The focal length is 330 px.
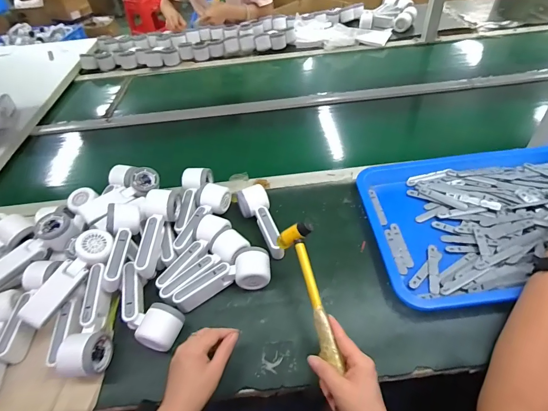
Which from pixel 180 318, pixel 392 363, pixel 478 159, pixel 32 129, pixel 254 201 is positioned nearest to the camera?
pixel 392 363

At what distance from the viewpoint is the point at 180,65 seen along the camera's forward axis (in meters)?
1.284

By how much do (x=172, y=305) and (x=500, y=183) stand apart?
67.1 cm

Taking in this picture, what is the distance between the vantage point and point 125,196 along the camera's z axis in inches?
28.24

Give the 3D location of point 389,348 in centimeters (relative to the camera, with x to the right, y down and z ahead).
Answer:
(16.9, 20.9, 48.1)

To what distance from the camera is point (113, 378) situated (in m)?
0.506

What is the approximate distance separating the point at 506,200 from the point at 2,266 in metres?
0.936

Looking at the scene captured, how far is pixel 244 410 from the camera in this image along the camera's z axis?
664 millimetres

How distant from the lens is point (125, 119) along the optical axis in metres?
1.031

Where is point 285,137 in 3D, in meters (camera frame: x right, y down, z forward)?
(0.054, -0.319, 1.559)

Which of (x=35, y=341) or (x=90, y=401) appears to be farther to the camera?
(x=35, y=341)

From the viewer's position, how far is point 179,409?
409 mm

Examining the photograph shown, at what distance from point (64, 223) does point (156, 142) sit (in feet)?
2.036

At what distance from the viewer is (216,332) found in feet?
1.530

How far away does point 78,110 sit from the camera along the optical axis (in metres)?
1.152

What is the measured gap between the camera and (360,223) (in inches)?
25.93

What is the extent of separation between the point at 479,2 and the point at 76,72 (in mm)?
1875

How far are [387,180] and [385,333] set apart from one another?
0.333m

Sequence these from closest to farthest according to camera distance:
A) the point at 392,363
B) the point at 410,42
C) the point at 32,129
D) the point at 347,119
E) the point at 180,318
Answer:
the point at 392,363
the point at 180,318
the point at 32,129
the point at 410,42
the point at 347,119

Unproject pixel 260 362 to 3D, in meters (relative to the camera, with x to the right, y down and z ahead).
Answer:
(-0.020, 0.234, 0.498)

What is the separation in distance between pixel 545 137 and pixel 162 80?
126.3 cm

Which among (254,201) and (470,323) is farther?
(254,201)

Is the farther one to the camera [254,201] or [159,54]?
[159,54]
